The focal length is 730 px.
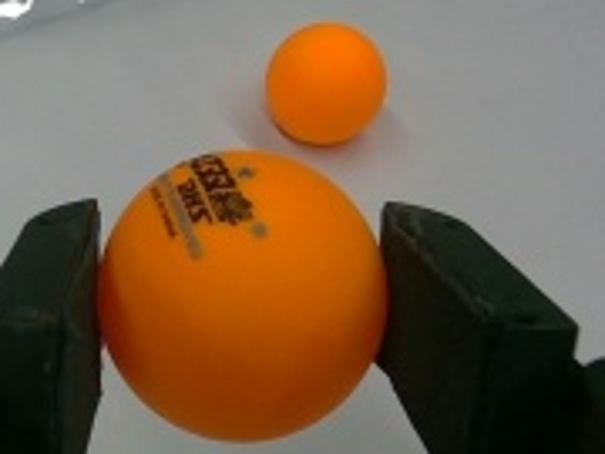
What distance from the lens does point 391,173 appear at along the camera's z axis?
0.255 meters

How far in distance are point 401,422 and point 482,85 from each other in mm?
146

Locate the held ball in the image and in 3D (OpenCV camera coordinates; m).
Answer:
(243, 294), at (-0.006, 0.006, 0.070)

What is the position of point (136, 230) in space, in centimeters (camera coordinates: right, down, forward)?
(-1.8, 0.0, 7.5)

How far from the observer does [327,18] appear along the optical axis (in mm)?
301

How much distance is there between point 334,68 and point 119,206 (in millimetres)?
80

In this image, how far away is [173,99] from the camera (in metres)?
0.257

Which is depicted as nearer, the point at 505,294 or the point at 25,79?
the point at 505,294

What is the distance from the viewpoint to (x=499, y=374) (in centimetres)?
7.2

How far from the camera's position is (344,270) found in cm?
7.6

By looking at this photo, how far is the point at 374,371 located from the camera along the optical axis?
206 mm

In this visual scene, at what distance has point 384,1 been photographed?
1.035 feet

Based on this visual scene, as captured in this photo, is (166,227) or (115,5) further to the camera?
(115,5)

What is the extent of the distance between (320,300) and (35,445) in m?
0.031

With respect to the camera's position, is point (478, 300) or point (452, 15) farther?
point (452, 15)

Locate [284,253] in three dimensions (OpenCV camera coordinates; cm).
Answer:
(-0.2, 0.3, 7.2)

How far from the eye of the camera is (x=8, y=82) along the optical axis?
0.246 m

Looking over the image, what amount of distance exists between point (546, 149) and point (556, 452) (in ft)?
0.708
